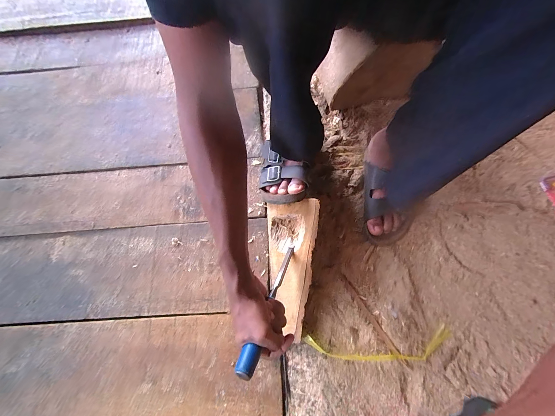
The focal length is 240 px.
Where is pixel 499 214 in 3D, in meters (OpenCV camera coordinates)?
(0.483, 0.014, 0.512)

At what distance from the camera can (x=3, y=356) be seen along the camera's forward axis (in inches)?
17.97

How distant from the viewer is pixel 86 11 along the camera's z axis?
779 mm

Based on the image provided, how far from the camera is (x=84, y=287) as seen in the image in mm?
497

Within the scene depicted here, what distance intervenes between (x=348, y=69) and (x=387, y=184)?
0.250 m

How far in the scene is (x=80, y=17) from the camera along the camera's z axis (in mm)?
777

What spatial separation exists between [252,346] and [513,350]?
510mm

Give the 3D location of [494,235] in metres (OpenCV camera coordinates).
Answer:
(0.464, 0.059, 0.505)

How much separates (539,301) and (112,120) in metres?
1.061

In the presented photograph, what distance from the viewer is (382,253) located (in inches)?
19.92

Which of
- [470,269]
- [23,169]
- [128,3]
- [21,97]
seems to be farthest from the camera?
[128,3]

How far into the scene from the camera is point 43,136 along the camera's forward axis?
25.08 inches

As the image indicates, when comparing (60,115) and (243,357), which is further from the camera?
(60,115)

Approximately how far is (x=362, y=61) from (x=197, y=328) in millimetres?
622

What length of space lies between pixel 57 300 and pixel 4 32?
3.102ft

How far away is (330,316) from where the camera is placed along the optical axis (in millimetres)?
456

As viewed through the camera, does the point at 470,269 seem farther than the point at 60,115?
No

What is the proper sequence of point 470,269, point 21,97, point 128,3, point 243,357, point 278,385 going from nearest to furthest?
point 243,357
point 278,385
point 470,269
point 21,97
point 128,3

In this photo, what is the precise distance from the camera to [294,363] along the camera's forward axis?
17.09 inches

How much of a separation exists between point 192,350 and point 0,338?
391 mm

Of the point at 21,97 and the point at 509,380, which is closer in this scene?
the point at 509,380

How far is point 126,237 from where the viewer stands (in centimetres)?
52.7

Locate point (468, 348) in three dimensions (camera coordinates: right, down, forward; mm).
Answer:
(358, 265, 443)
